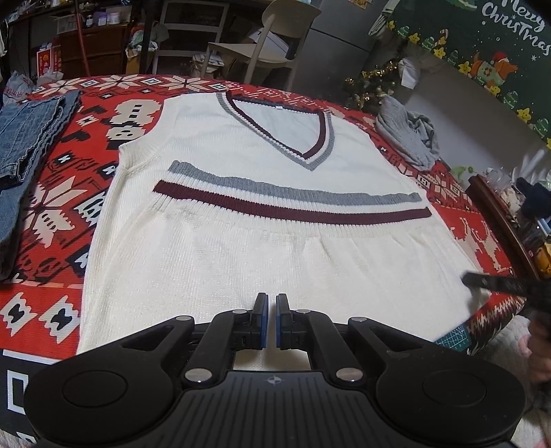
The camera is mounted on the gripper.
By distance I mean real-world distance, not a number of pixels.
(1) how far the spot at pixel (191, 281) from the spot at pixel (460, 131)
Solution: 143.3 cm
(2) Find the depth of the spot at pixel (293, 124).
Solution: 36.5 cm
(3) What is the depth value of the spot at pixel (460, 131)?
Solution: 97.6 cm
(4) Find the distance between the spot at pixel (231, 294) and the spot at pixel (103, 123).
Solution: 28.1 cm
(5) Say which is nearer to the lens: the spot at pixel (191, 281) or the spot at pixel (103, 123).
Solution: The spot at pixel (191, 281)
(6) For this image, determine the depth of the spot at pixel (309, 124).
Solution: 38.1 cm
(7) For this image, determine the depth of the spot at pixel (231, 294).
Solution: 16.5 cm
